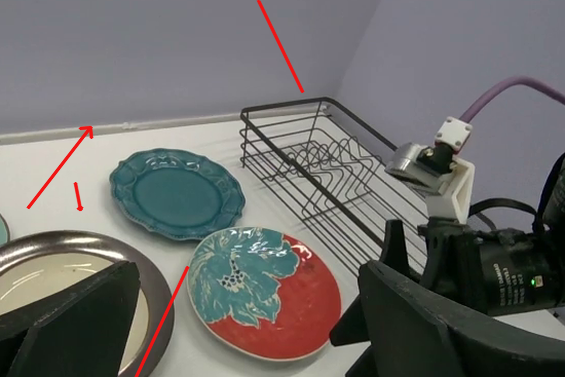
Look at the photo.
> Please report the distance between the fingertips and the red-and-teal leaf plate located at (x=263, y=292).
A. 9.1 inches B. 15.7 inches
B
